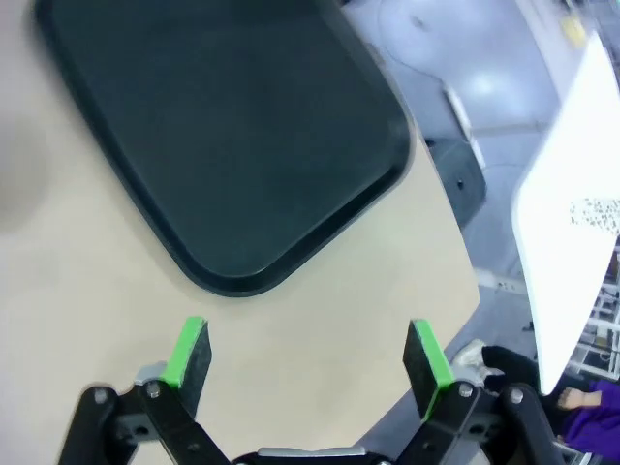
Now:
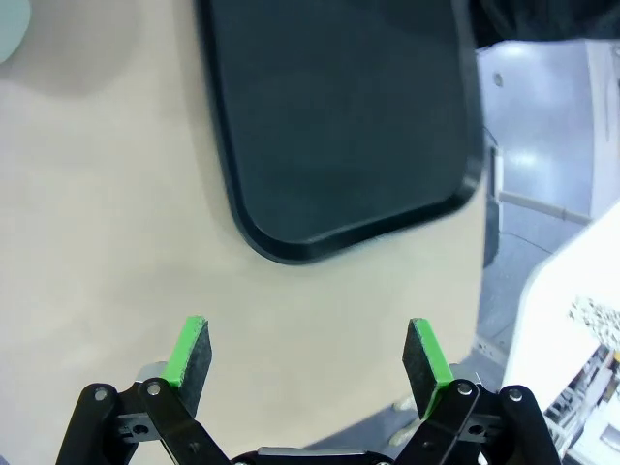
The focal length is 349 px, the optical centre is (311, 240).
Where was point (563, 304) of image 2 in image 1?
[561, 213]
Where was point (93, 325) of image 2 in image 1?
hidden
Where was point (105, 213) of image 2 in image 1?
[81, 314]
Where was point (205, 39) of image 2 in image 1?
[97, 133]
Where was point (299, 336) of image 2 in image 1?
[298, 352]
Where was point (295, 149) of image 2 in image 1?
[217, 191]
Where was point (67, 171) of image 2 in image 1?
[36, 292]
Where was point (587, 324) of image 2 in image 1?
[592, 223]
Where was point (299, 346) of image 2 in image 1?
[303, 361]
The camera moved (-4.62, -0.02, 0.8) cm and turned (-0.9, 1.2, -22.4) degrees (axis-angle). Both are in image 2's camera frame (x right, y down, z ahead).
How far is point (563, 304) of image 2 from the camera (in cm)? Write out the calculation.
Match in image 1: (561, 213)
Lens distortion: too large to triangulate
Estimated depth: about 60.2 cm
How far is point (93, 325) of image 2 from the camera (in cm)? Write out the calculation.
Match in image 1: hidden, so can't triangulate
Estimated depth: about 22.5 cm
